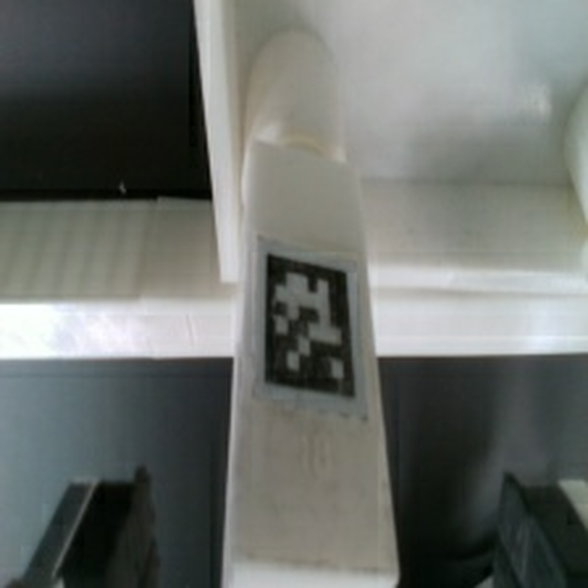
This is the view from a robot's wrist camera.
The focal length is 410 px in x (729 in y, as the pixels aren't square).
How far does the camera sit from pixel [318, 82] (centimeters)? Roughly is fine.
14 cm
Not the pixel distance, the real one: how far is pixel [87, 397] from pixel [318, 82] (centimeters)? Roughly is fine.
18 cm
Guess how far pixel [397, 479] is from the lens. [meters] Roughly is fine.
0.28 m
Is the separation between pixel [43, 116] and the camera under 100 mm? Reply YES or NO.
NO
